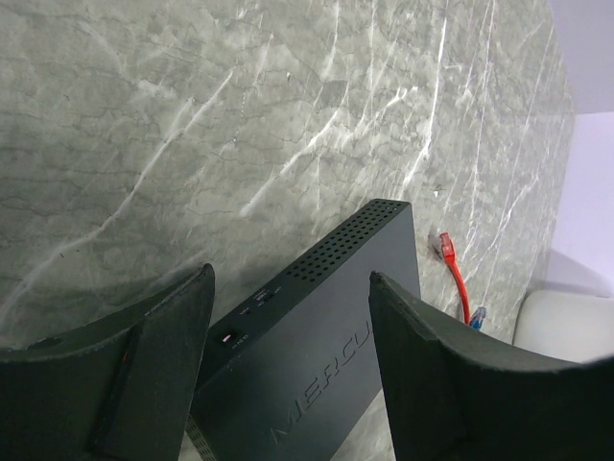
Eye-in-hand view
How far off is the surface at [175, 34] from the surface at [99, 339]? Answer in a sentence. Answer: Measured in 3D, the distance from the surface at [99, 339] to the surface at [175, 34] is 10.5 centimetres.
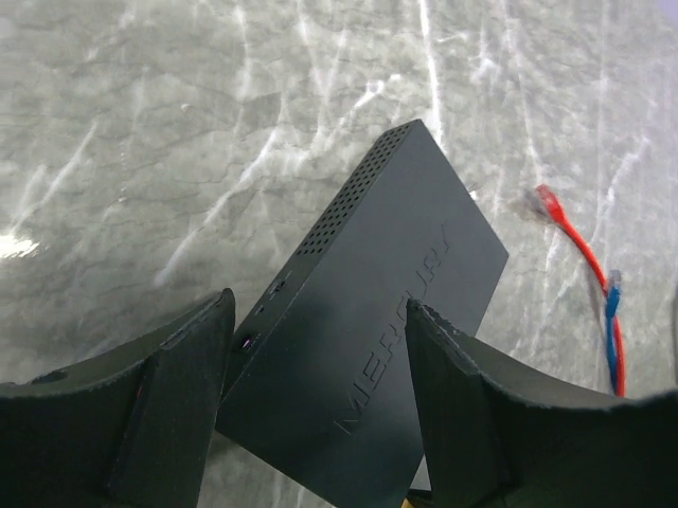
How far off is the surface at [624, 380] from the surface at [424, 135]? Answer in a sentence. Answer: Measured in 3D, the distance from the surface at [424, 135] to the surface at [624, 380] is 35.5 centimetres.
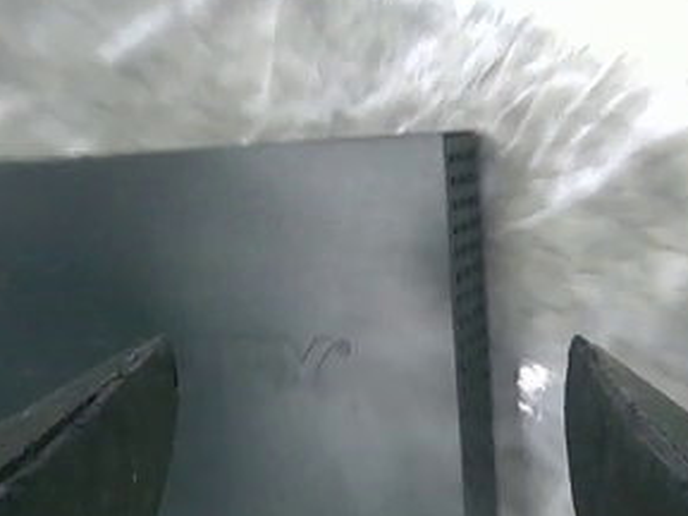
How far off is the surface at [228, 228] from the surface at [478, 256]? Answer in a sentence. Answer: Measured in 3D, the distance from the surface at [478, 256] to the surface at [228, 228] is 5.7 centimetres.
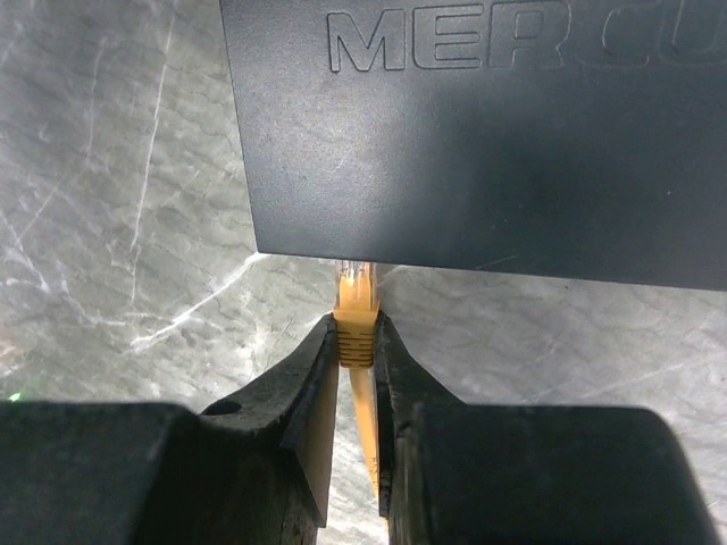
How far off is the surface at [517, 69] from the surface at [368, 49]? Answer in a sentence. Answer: Measured in 3D, the distance from the surface at [368, 49] to the surface at [517, 69] is 3.0 centimetres.
